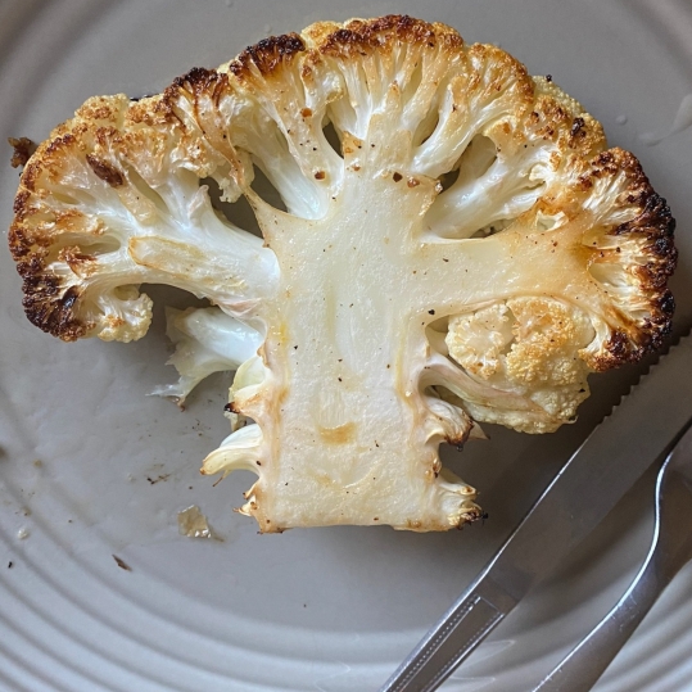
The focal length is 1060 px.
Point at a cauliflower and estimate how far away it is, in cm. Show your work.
Location: (353, 257)
Edges: (14, 221), (666, 293)
Apparent size = sqrt((666 - 14)^2 + (293 - 221)^2) = 656 px
Real size: about 15.3 cm
Depth = focal length * real size / apparent size = 1060 * 15.3 / 656 = 24.7 cm
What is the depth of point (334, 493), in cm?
25.2
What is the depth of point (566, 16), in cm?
27.6
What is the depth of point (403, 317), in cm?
24.7
